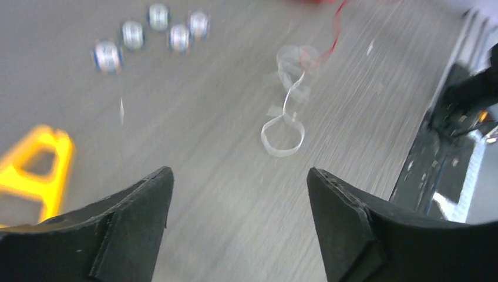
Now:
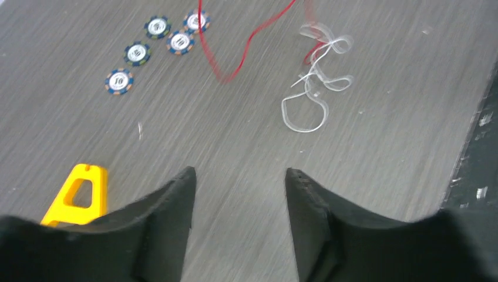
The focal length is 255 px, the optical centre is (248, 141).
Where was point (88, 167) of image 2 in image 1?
[53, 133]
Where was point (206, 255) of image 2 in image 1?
[171, 247]
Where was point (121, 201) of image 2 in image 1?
[84, 177]
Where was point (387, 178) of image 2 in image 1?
hidden
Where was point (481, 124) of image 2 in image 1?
[409, 166]
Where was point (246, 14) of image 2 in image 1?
[245, 33]
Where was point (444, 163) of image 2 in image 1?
[383, 192]
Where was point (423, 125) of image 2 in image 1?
[371, 159]
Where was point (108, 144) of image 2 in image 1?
[81, 115]
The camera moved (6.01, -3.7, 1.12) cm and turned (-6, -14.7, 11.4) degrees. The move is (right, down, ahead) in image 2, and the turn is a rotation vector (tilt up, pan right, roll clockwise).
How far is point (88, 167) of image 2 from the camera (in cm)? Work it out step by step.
Same point in image 1: (53, 133)
Lens distortion: small
Without the rotation = (53, 133) rotated by (6, 14.7, -11.4) degrees = (140, 137)
Parallax in x = 140 - 88 = 52 px
Pixels from centre = 140 - 248 = -108 px
Depth = (focal length × move right - pixels from centre × move ahead) / parallax = (255 × 6.01 - (-108) × 1.12) / 52 = (1532.55 - (-120.96)) / 52 = 1653.51 / 52 = 31.8 cm
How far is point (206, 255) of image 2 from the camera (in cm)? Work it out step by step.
Same point in image 1: (171, 247)
Lens distortion: small
Without the rotation = (171, 247) rotated by (6, 14.7, -11.4) degrees = (258, 220)
Parallax in x = 258 - 206 = 52 px
Pixels from centre = 258 - 248 = 10 px
Depth = (focal length × move right - pixels from centre × move ahead) / parallax = (255 × 6.01 - 10 × 1.12) / 52 = (1532.55 - 11.2) / 52 = 1521.35 / 52 = 29.3 cm
